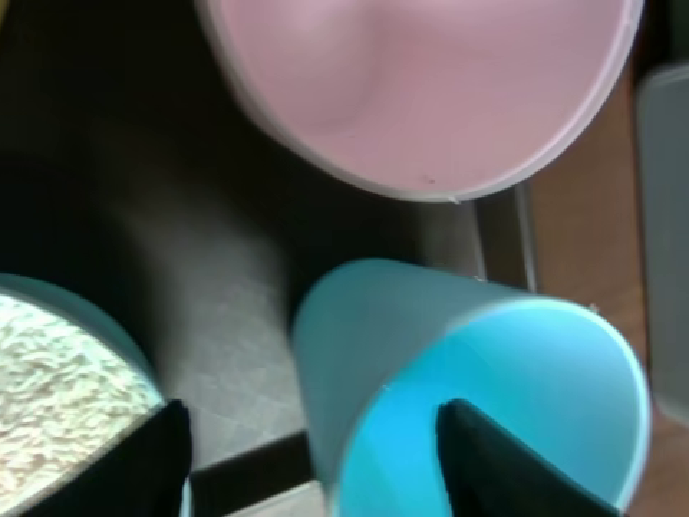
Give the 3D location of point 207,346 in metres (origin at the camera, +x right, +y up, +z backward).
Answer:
(-0.048, -0.031, -0.160)

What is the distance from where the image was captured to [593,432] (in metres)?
0.11

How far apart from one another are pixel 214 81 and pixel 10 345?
103 mm

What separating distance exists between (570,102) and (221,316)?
12.2 centimetres

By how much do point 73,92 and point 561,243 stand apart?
0.616 feet

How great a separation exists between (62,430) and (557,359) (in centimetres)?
14.7

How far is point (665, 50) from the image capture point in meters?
0.19

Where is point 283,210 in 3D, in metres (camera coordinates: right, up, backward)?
(-0.021, 0.016, -0.159)

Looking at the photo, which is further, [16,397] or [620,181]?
[620,181]

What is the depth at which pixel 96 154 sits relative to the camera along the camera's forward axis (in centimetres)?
13.7

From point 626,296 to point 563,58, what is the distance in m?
0.17

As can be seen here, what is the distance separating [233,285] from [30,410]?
0.07 meters

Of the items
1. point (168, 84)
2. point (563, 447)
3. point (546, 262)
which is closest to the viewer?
point (563, 447)

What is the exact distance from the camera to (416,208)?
0.572 ft

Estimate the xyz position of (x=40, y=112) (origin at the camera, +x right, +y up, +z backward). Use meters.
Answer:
(-0.089, 0.043, -0.130)

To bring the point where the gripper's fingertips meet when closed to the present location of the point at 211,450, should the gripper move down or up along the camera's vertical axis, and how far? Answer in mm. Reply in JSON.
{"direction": "down", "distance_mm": 37}

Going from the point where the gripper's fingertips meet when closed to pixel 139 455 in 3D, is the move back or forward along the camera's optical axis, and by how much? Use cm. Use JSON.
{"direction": "back", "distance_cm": 2.7}

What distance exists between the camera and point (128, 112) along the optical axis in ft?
0.45

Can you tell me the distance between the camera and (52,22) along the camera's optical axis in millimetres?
126

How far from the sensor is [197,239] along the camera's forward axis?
0.498 feet

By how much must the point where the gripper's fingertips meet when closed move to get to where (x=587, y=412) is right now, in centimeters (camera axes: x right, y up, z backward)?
(6.4, -0.2, -1.8)

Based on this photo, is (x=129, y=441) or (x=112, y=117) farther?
(x=112, y=117)

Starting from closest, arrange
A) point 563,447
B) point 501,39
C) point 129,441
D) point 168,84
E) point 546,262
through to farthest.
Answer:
1. point 129,441
2. point 501,39
3. point 563,447
4. point 168,84
5. point 546,262

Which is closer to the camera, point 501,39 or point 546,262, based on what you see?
point 501,39

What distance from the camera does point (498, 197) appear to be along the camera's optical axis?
0.600 ft

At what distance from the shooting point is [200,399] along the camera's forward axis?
164 millimetres

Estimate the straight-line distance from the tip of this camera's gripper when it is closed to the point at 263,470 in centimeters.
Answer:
9.7
